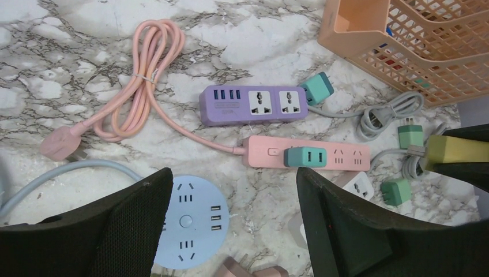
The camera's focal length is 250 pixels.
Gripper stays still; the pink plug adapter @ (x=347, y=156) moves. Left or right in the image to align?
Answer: left
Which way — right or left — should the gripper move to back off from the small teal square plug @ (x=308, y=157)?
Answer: left
